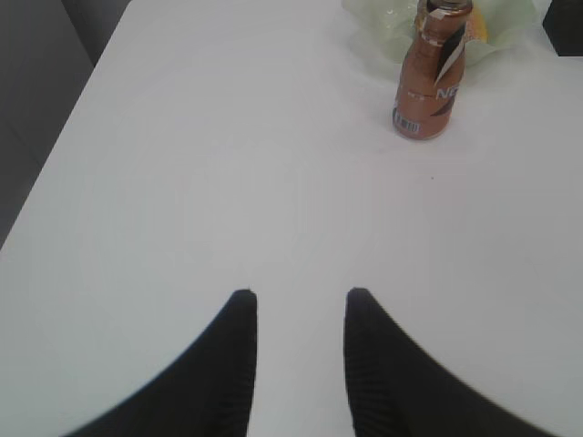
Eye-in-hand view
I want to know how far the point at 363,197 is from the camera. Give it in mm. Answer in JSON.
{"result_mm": 442}

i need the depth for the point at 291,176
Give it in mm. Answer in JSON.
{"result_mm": 462}

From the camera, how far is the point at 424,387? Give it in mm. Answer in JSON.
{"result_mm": 74}

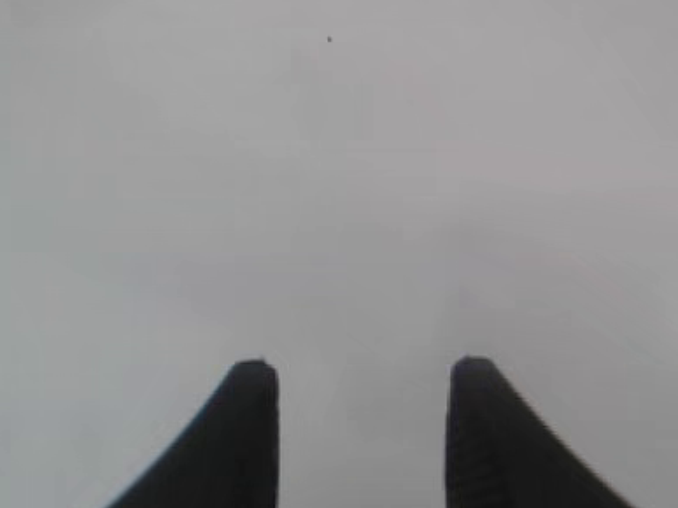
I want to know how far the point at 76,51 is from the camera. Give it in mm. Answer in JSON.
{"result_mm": 336}

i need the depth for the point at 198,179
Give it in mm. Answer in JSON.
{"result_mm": 346}

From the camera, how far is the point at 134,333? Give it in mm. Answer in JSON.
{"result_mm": 359}

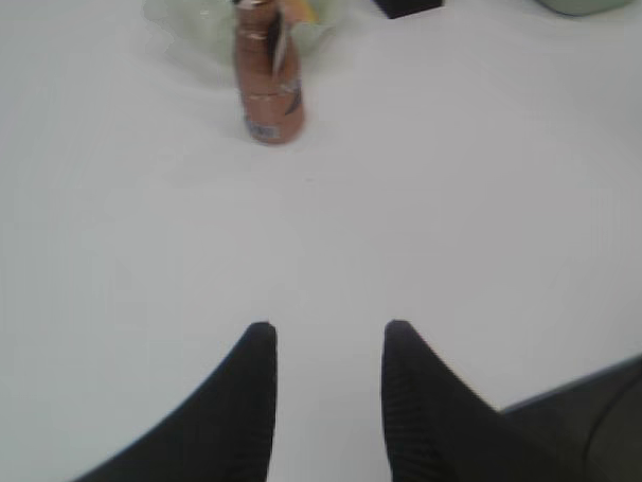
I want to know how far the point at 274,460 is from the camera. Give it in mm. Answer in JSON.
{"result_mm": 338}

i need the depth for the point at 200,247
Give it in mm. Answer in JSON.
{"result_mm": 430}

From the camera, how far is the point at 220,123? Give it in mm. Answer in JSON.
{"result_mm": 515}

